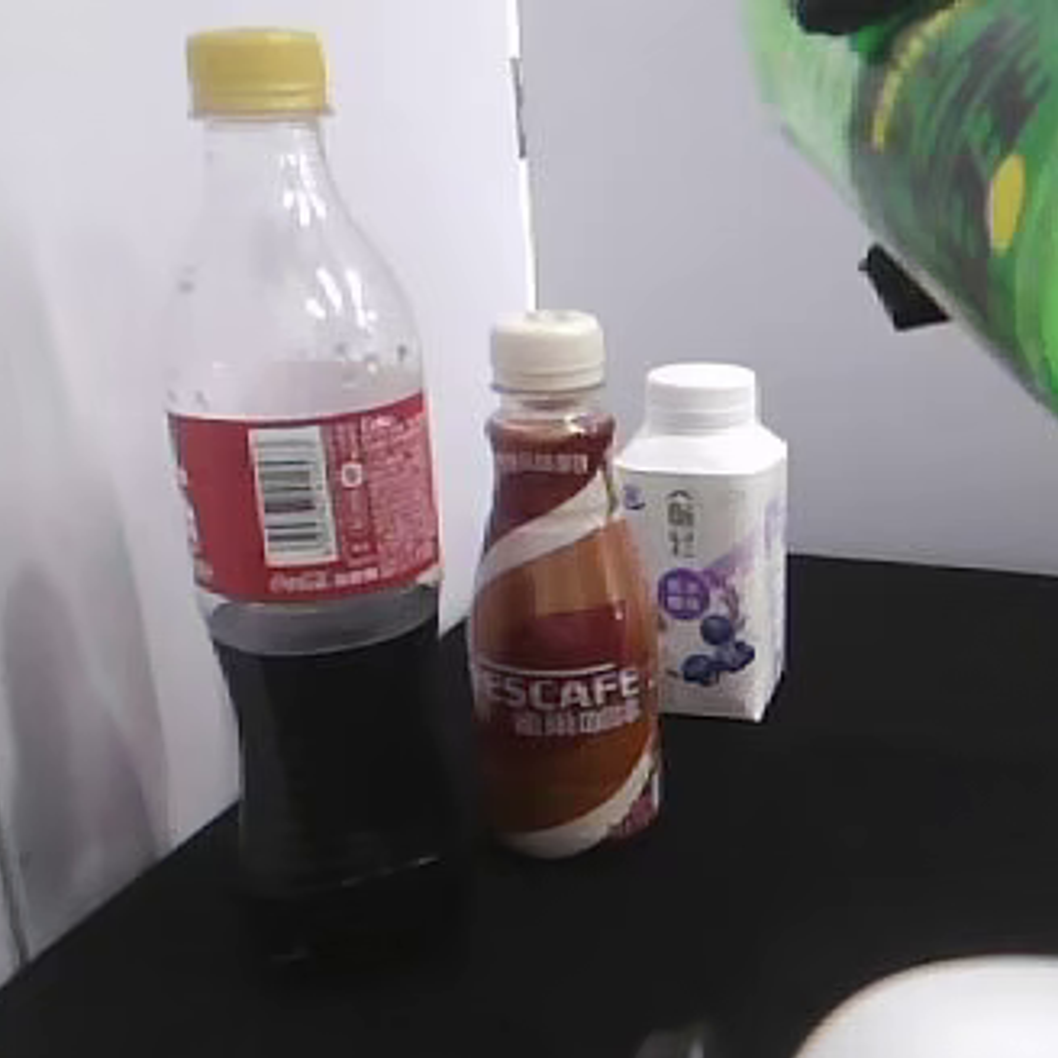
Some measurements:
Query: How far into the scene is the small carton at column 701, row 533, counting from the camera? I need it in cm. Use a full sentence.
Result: Measured from the camera, the small carton at column 701, row 533 is 51.4 centimeters away.
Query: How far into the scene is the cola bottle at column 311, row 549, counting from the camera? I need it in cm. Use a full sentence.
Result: Measured from the camera, the cola bottle at column 311, row 549 is 35.5 centimeters away.
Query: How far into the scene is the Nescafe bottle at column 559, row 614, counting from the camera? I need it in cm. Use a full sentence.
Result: Measured from the camera, the Nescafe bottle at column 559, row 614 is 42.7 centimeters away.
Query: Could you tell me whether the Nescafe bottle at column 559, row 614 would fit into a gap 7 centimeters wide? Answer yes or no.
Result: Yes
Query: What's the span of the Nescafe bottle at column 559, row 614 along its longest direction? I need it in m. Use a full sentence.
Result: The maximum extent of the Nescafe bottle at column 559, row 614 is roughly 0.147 meters.
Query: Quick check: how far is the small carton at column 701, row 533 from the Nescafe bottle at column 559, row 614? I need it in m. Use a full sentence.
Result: The estimated distance from the Nescafe bottle at column 559, row 614 to the small carton at column 701, row 533 is 0.100 meters.
